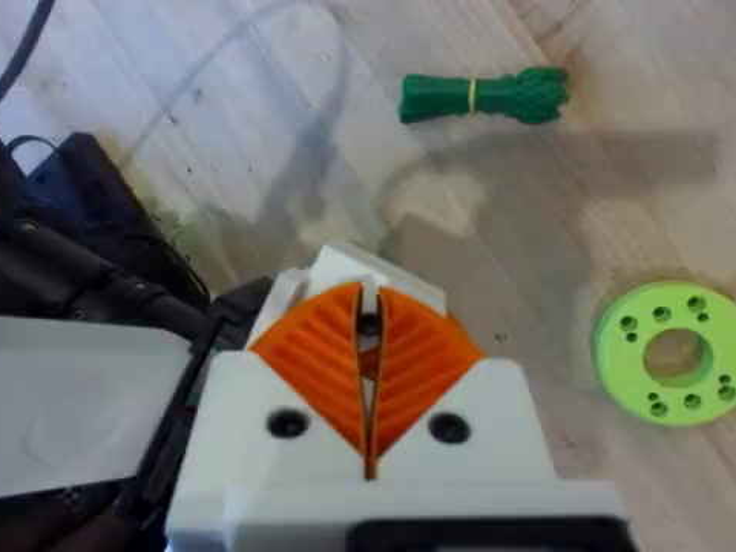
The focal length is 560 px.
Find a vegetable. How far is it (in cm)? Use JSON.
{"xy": [483, 95], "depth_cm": 32.7}
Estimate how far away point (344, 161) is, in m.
0.378
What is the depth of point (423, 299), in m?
0.218
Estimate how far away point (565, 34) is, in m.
0.329
